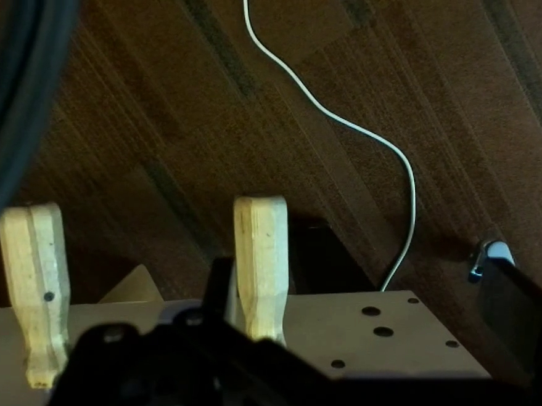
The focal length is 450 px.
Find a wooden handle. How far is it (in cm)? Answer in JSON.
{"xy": [29, 225], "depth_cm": 28.1}
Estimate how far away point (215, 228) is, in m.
1.176
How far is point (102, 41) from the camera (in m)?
1.065
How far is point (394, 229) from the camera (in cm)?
121.2
